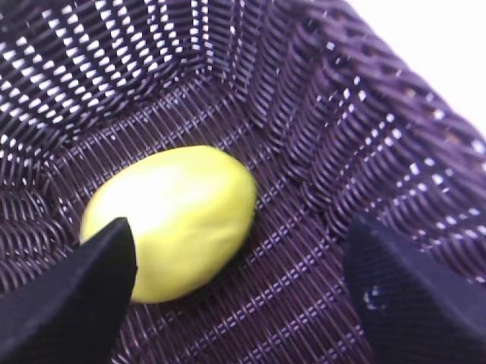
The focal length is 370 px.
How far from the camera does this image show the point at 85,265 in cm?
8.7

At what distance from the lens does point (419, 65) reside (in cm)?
24.5

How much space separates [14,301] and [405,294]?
0.270 feet

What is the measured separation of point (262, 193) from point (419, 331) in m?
0.15

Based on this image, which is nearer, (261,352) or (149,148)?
(261,352)

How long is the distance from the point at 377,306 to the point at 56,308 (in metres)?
0.08

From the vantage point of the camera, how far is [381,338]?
98mm

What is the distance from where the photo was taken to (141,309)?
0.676 feet

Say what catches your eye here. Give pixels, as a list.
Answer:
- lemon (173, 220)

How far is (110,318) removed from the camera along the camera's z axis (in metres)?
0.10

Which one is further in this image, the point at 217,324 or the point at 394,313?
the point at 217,324

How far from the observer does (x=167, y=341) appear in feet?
0.65

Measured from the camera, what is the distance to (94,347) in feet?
0.30

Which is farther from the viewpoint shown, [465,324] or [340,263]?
[340,263]

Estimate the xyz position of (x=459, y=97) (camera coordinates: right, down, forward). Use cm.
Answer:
(13.4, -4.5, 23.4)

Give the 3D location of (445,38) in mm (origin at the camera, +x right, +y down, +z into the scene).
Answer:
(134, -87, 250)

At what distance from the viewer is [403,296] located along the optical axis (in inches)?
3.36

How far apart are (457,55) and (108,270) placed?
249 millimetres
